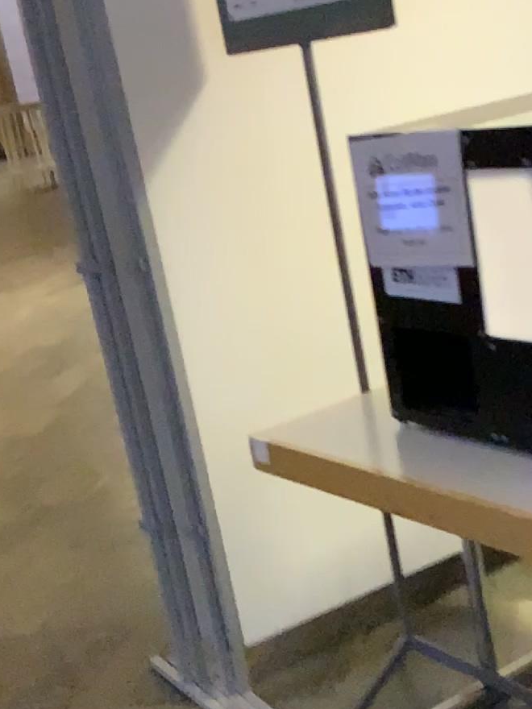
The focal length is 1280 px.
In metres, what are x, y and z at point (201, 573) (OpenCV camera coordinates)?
(-0.14, 0.48, 2.80)

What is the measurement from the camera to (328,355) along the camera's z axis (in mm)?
2948

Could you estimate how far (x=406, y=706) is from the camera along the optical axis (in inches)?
111

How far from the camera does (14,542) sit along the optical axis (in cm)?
442

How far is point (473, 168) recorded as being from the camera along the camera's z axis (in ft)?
6.44

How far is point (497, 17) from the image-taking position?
119 inches

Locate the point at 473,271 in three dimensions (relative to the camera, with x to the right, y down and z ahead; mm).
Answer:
(329, -132, 2032)

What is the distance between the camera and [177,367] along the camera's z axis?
106 inches

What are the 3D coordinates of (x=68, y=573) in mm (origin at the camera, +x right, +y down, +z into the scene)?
(-630, 698, 4091)

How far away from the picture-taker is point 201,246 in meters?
2.71

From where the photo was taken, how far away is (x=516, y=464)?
201cm

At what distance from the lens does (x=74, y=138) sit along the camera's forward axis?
2.61 m
